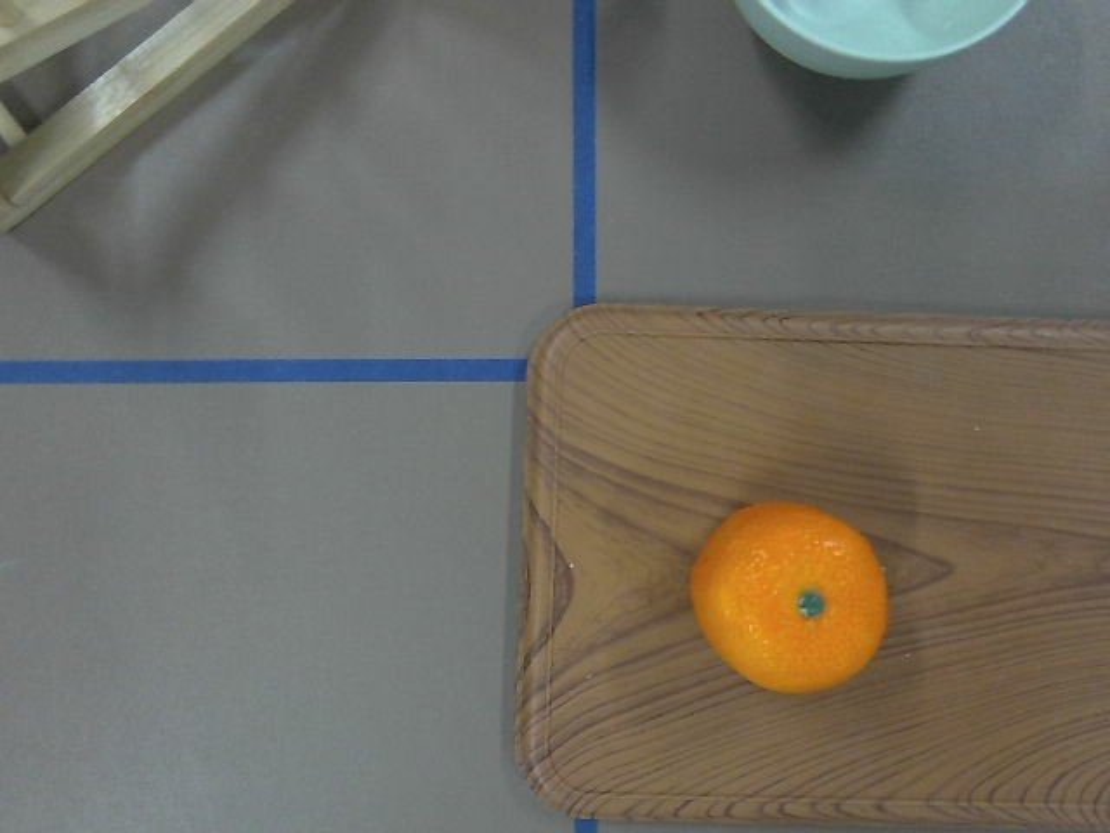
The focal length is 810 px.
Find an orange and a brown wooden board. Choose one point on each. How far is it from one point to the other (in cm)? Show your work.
Orange: at (788, 585), depth ≈ 29.5 cm
Brown wooden board: at (949, 434), depth ≈ 34.3 cm
Difference in the image plane ≈ 9.9 cm
Depth difference = 34.3 - 29.5 = 4.8 cm
Distance = sqrt(difference in the image plane^2 + depth difference^2) = sqrt(9.9^2 + 4.8^2) = 11.0 cm
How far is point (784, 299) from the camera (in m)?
0.355
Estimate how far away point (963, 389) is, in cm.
34.3
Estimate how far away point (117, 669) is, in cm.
34.5
